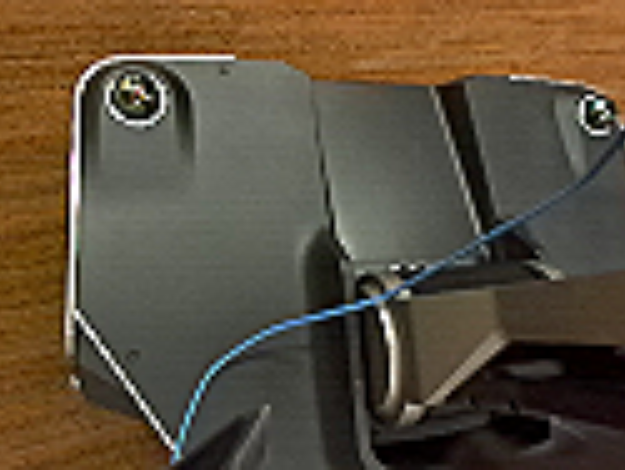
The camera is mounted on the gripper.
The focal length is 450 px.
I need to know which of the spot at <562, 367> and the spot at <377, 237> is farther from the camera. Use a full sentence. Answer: Of the spot at <562, 367> and the spot at <377, 237>, the more distant from the viewpoint is the spot at <377, 237>.
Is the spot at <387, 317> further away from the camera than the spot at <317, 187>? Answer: No.
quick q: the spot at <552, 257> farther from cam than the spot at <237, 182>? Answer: Yes.
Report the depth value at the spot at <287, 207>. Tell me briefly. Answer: The spot at <287, 207> is at a depth of 43.5 cm.
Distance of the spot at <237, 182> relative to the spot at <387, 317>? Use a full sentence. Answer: The actual distance between the spot at <387, 317> and the spot at <237, 182> is close to 19.3 cm.
